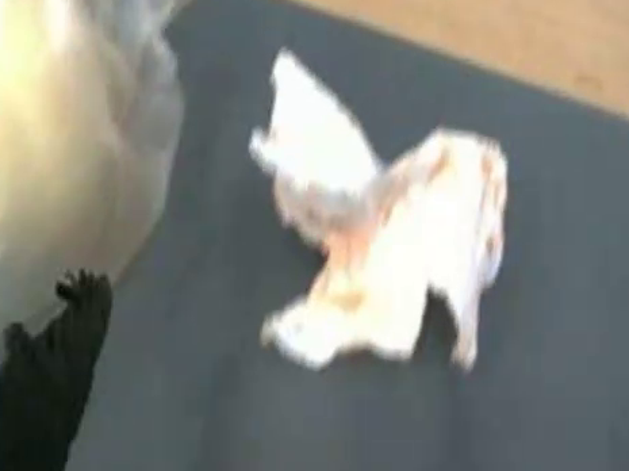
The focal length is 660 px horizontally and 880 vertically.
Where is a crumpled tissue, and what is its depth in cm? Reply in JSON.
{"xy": [388, 223], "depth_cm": 18.0}
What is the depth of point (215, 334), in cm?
17.3
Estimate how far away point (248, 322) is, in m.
0.177
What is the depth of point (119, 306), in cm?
16.9
